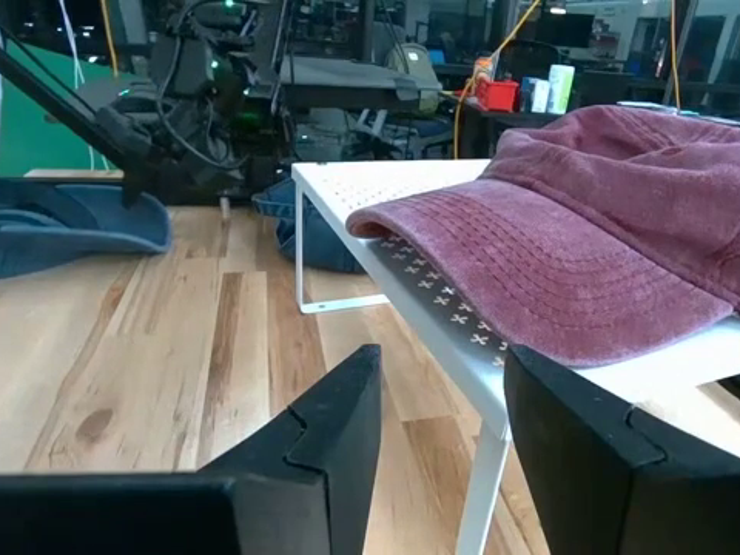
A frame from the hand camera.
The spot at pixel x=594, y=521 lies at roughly 6.6 cm from the camera.
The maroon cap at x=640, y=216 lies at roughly 19.9 cm from the camera.
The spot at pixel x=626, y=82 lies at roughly 276.2 cm from the camera.
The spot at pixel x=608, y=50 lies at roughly 336.6 cm from the camera.
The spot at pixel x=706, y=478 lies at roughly 4.4 cm from the camera.
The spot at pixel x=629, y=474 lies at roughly 5.7 cm from the camera.
